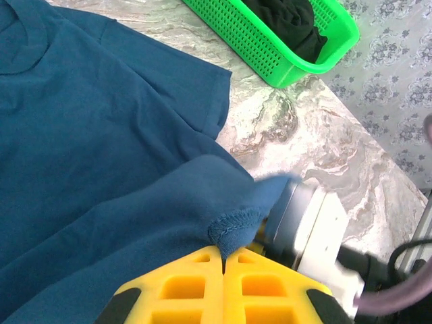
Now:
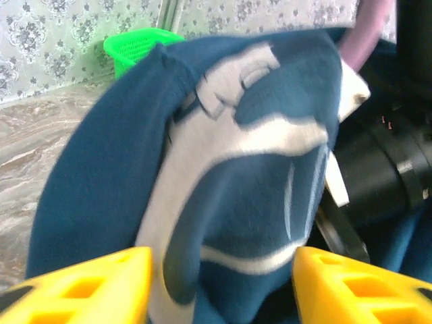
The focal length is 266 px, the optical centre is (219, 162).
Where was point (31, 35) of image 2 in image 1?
out of view
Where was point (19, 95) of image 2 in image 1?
out of view
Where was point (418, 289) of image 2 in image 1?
on the gripper
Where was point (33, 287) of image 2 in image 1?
on the gripper
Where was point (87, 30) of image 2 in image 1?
out of view
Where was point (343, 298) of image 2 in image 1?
on the gripper
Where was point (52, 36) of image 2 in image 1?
out of view
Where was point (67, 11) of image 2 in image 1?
out of view
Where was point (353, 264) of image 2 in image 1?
on the gripper
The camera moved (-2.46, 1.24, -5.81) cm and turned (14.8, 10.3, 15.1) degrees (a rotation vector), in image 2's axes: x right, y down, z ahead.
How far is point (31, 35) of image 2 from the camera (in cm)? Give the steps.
Same point in image 1: out of view, so can't triangulate
Estimated depth ~ 44.5 cm
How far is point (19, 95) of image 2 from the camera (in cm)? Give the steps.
Same point in image 1: out of view, so can't triangulate
Estimated depth ~ 48.1 cm
